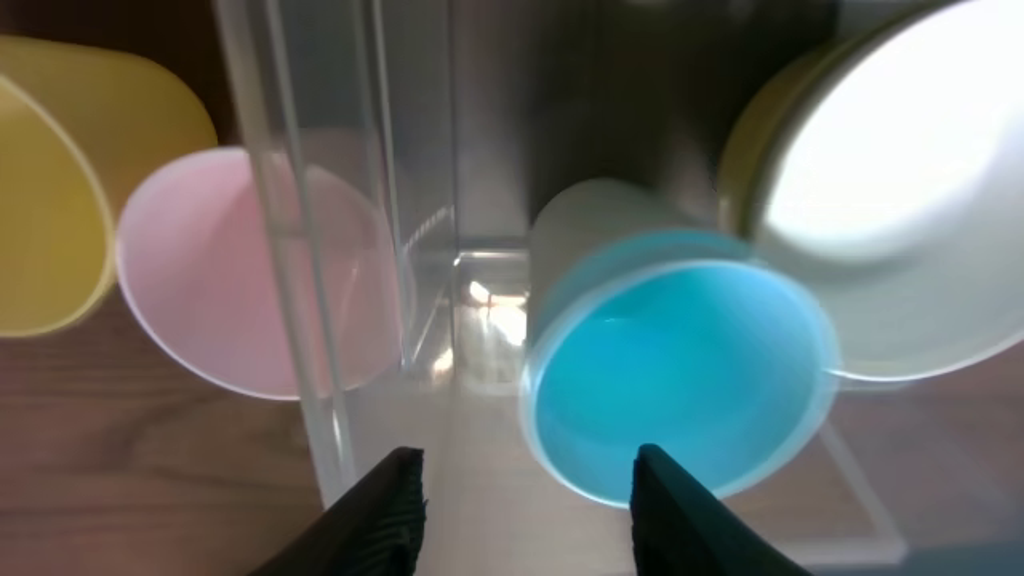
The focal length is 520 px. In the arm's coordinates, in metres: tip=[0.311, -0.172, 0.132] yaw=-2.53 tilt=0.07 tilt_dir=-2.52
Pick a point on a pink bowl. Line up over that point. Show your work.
Pink bowl: pixel (194, 253)
Where the gripper would land: (491, 222)
Error right in the image ≈ -0.090 m
Error up in the image ≈ 0.013 m, after correcting for the viewing angle (in raw pixels, the point is below the landing spot)
Image right, in the arm's axes = (cos(yaw), sin(yaw)) = (cos(-2.53), sin(-2.53)) = (-0.819, -0.574)
Image up, in the arm's axes = (-sin(yaw), cos(yaw)) = (0.574, -0.819)
Move = error right · image right + error up · image up = -0.090 · (-0.819, -0.574) + 0.013 · (0.574, -0.819) = (0.081, 0.041) m
Goal = tip + move = (0.311, -0.172) + (0.081, 0.041) = (0.392, -0.131) m
Length of the move = √(0.081² + 0.041²) = 0.091 m
Lined up to begin with (within 0.02 m)? 0.091 ≥ 0.02, so no
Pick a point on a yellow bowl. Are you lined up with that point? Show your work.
Yellow bowl: pixel (101, 114)
Where the gripper would land: (491, 222)
Error right in the image ≈ -0.103 m
Error up in the image ≈ 0.053 m
Image right, in the arm's axes = (cos(yaw), sin(yaw)) = (cos(-2.53), sin(-2.53)) = (-0.819, -0.574)
Image up, in the arm's axes = (-sin(yaw), cos(yaw)) = (0.574, -0.819)
Move = error right · image right + error up · image up = -0.103 · (-0.819, -0.574) + 0.053 · (0.574, -0.819) = (0.115, 0.016) m
Goal = tip + move = (0.311, -0.172) + (0.115, 0.016) = (0.426, -0.156) m
Length of the move = √(0.115² + 0.016²) = 0.116 m
Lined up (within 0.02 m)? 0.116 ≥ 0.02, so no
